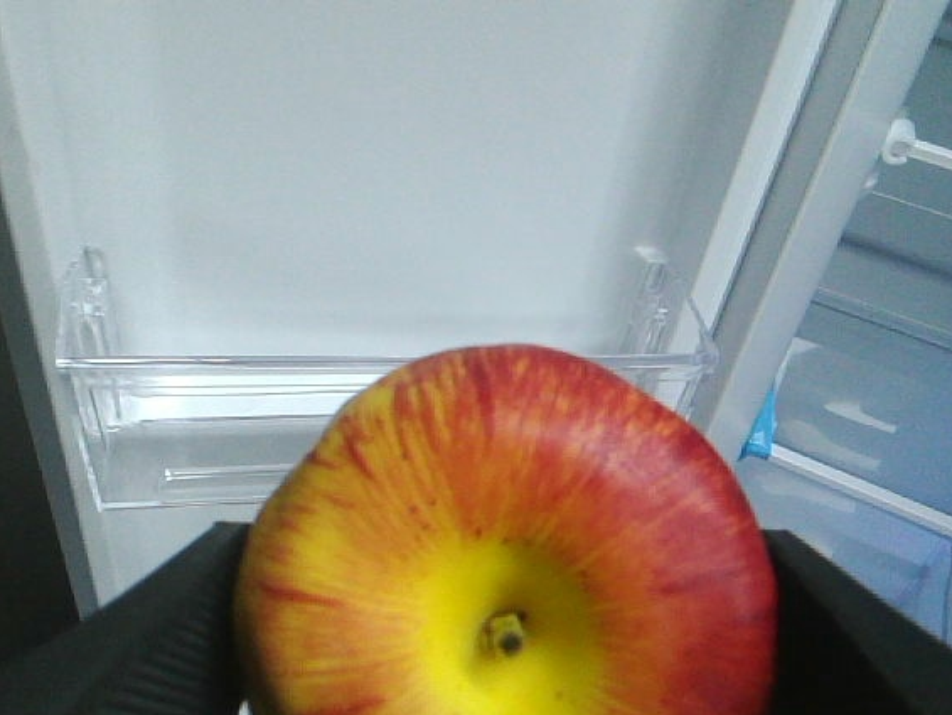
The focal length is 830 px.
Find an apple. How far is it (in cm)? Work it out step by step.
Pixel: (506, 582)
Endpoints: (240, 577), (772, 577)
Size in pixels = 772 - 240 = 532 px
Real size: about 6.2 cm
Depth = focal length * real size / size in pixels = 830 * 6.2 / 532 = 9.7 cm
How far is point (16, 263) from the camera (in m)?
0.339
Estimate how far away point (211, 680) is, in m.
0.097
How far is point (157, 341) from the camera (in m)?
0.404
